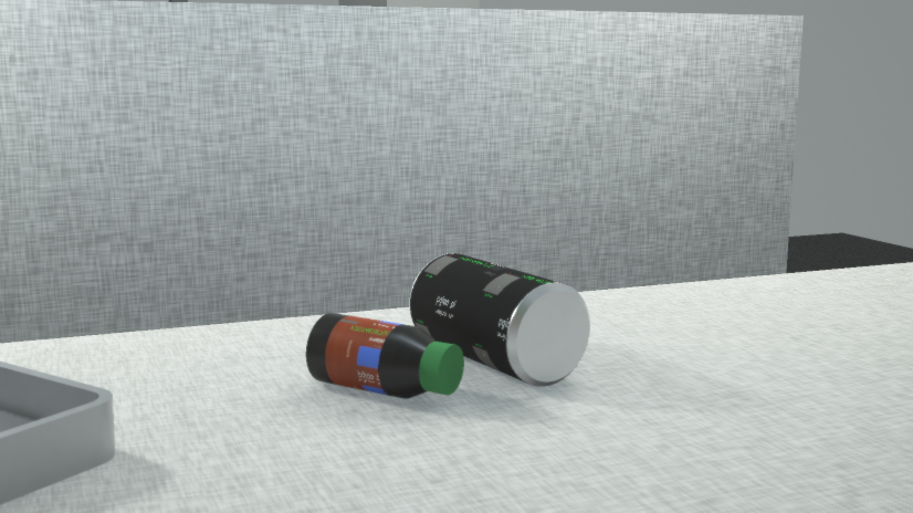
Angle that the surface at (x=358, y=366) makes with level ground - 88°
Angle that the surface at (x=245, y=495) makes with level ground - 0°
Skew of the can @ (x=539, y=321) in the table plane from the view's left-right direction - 56°
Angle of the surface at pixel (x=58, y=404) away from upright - 0°
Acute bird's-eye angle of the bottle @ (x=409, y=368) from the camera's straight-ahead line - 60°
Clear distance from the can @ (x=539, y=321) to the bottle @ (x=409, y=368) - 2.7 cm
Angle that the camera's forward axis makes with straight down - 79°
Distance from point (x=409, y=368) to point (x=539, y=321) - 8.8 cm
